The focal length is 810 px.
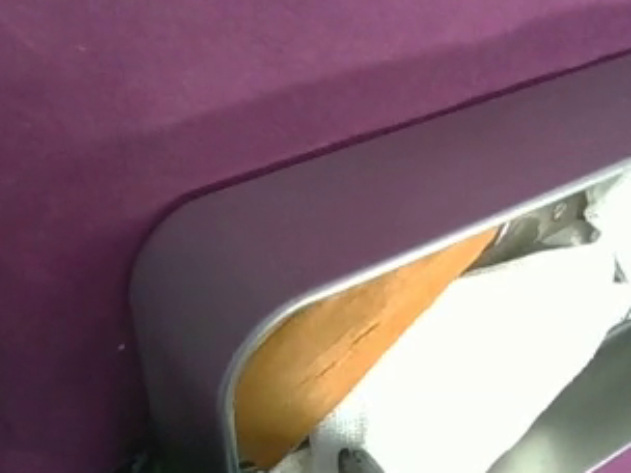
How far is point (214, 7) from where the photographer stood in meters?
0.106

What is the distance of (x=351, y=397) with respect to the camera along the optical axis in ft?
0.453

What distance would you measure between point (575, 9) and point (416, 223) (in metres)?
0.061

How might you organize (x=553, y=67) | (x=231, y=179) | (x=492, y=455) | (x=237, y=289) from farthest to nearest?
(x=492, y=455), (x=553, y=67), (x=231, y=179), (x=237, y=289)

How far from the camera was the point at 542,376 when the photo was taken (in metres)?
0.170

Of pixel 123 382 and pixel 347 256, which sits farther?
pixel 123 382

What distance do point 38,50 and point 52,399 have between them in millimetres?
55

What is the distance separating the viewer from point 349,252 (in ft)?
0.338

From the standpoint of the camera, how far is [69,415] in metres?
0.126

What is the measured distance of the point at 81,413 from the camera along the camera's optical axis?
12.7cm

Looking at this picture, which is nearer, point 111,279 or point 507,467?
point 111,279

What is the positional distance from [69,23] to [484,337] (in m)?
0.095

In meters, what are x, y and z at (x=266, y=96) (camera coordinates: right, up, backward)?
(-0.007, 0.020, -0.117)

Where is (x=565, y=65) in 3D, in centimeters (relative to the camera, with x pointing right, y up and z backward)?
(4.5, 3.1, -15.1)

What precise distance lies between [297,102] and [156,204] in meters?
0.025

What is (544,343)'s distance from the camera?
0.164 meters

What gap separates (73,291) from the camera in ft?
0.377

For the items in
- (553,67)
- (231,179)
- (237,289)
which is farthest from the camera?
(553,67)

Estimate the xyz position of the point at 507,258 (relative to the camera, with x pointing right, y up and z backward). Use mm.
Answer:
(37, -4, -158)

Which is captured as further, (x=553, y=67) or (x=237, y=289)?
(x=553, y=67)

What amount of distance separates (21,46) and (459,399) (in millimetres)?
103

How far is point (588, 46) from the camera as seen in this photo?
152 millimetres

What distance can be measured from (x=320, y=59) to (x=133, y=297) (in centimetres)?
4.4
